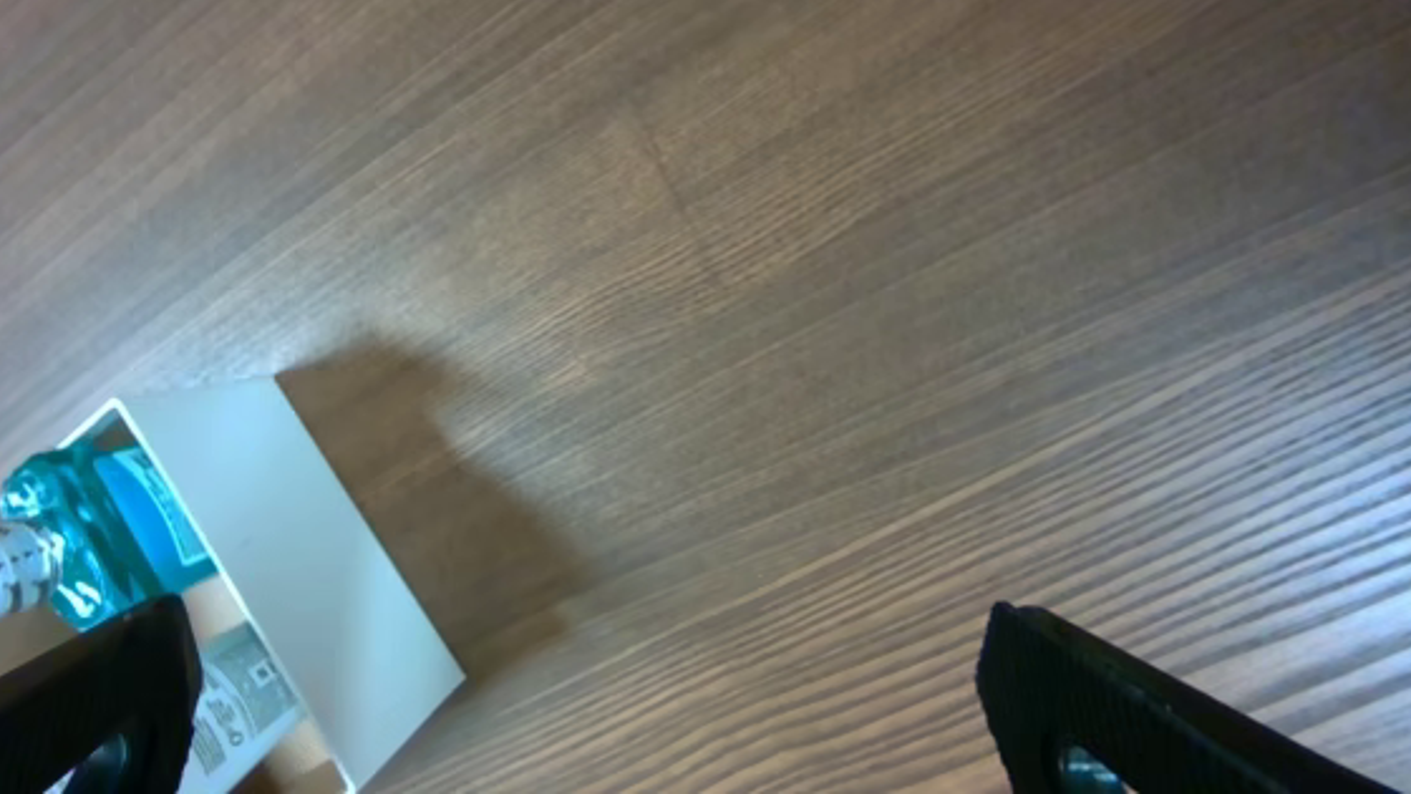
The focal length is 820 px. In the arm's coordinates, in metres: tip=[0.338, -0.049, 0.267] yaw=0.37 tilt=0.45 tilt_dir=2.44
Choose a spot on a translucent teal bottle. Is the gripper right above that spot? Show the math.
Translucent teal bottle: pixel (89, 550)
Going straight down, the gripper lands at: (752, 394)
Offset right in the picture ≈ -0.235 m
Offset up in the picture ≈ -0.053 m
Picture right, in the arm's axes = (cos(yaw), sin(yaw)) = (cos(0.37), sin(0.37)) = (0.932, 0.362)
Picture up, in the arm's axes = (-sin(yaw), cos(yaw)) = (-0.362, 0.932)
Move = offset right * picture right + offset up * picture up = -0.235 * (0.932, 0.362) + (-0.053) * (-0.362, 0.932) = (-0.200, -0.134) m
New position = tip + move = (0.338, -0.049) + (-0.200, -0.134) = (0.138, -0.183) m
Length of the move = sqrt((-0.200)^2 + (-0.134)^2) = 0.241 m
Lined up (within 0.02 m)? 0.241 >= 0.02, so no
